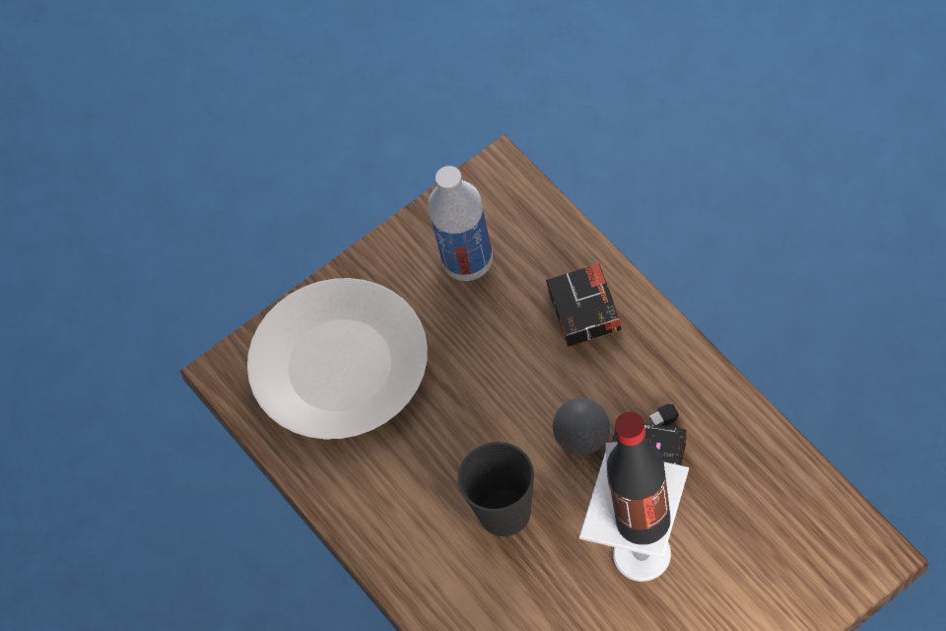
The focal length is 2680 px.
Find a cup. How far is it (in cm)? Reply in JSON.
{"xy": [498, 486], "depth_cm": 311.2}
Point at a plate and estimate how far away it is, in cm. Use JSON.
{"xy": [337, 358], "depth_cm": 322.9}
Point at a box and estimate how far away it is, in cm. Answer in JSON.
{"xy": [583, 305], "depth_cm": 319.7}
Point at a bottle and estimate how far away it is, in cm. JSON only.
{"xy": [638, 483], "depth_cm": 278.3}
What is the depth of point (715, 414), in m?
3.138
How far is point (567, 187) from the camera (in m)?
4.190
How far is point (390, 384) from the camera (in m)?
3.201
